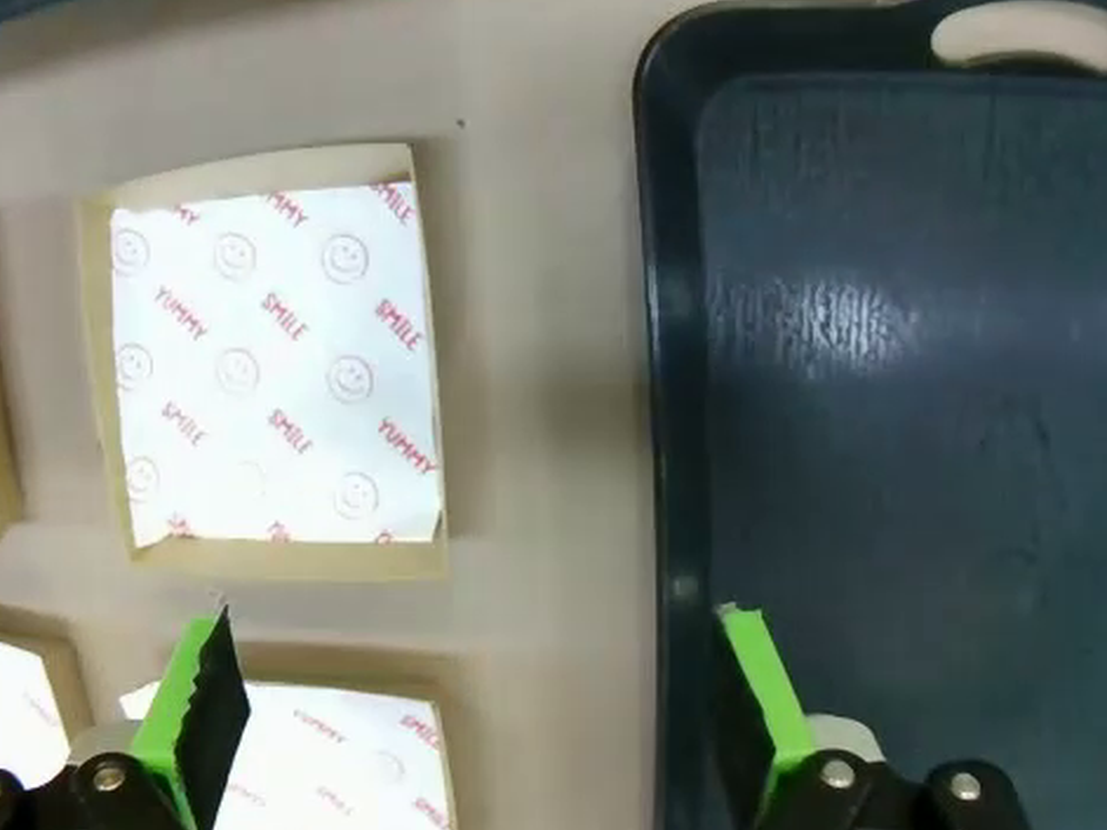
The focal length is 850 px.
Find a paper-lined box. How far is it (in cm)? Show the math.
Position in the image: (276, 358)
Edge pixels: (244, 158), (282, 580)
Size in the image = sqrt((282 - 244)^2 + (580 - 158)^2) = 424 px
Real size ≈ 16.4 cm
Distance from the camera = focal length * real size / size in the image = 850 * 16.4 / 424 = 32.9 cm
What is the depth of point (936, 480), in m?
0.263
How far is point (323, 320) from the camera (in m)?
0.308
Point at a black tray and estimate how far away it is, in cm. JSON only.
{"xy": [948, 403], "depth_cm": 25.8}
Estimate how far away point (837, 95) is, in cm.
24.9
